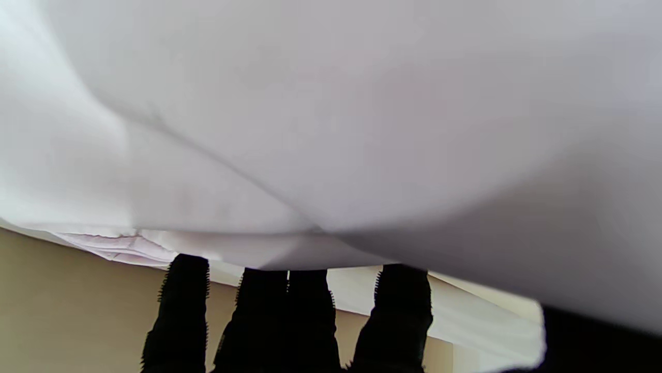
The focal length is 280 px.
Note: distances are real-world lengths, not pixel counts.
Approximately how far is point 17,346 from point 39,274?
0.052 m

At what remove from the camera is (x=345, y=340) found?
1.038 ft

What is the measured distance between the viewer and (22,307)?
0.700ft

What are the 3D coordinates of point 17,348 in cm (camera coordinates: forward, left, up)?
(20.6, 22.6, -12.3)

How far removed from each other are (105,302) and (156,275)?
0.042 metres

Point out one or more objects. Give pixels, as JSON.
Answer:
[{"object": "fabric", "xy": [331, 129]}]

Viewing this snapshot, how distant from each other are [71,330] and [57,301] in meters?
0.026

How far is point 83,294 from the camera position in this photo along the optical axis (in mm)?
234

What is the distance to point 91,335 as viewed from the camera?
0.229 metres

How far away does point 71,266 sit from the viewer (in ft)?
0.767

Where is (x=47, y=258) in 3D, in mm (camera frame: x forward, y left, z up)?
(227, 222, -59)

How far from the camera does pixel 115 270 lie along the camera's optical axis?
0.248 m

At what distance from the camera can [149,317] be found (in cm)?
25.1

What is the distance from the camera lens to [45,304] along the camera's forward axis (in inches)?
8.67

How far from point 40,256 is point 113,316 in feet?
0.248
